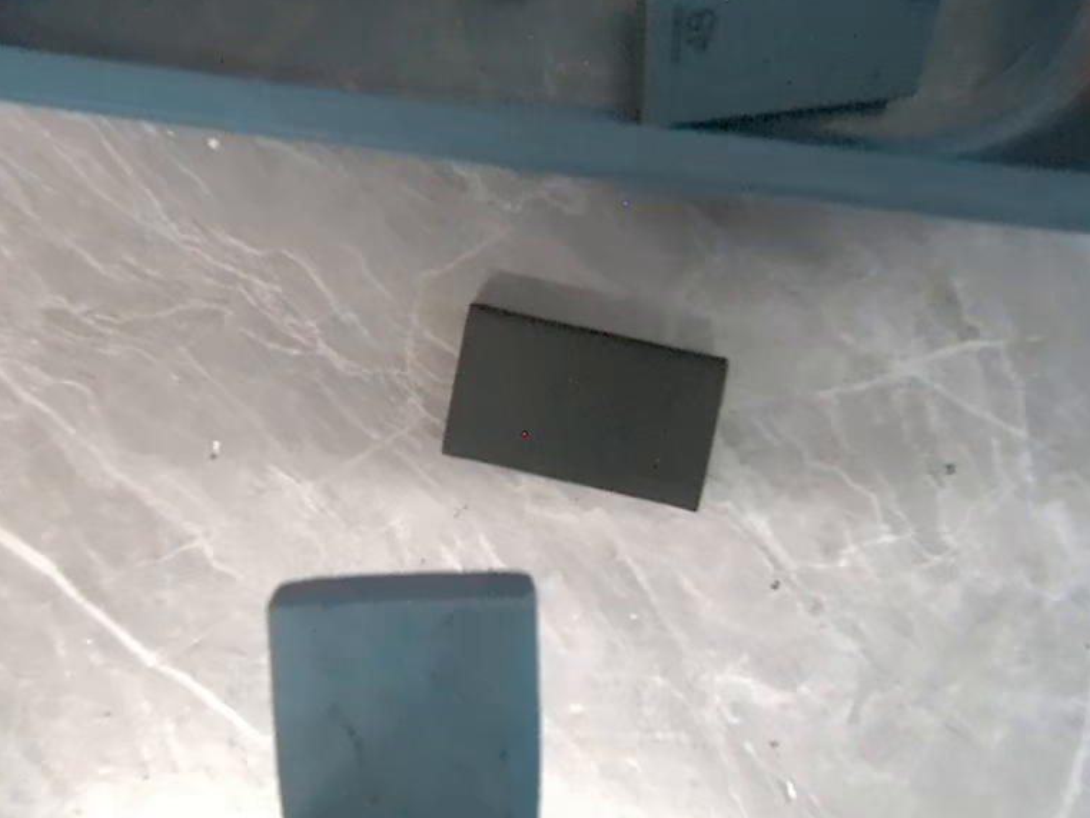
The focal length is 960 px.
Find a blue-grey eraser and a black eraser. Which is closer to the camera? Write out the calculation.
Blue-grey eraser: at (402, 701), depth ~ 8.6 cm
Black eraser: at (584, 405), depth ~ 16.2 cm
Depths: 8.6 < 16.2
Closer to the camera: blue-grey eraser
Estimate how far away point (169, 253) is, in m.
0.178
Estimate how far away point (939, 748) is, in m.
0.167
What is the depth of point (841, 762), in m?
0.169
